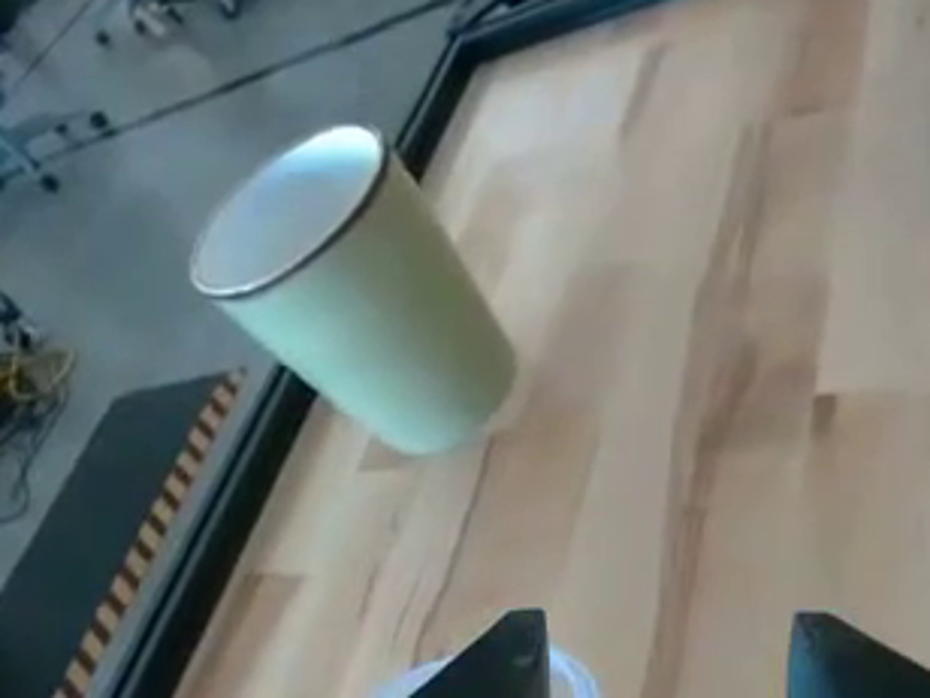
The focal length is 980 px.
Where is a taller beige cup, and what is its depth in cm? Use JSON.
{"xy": [327, 264], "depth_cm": 36.0}
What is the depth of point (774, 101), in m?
0.477
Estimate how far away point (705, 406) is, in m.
0.382
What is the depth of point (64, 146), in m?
4.025
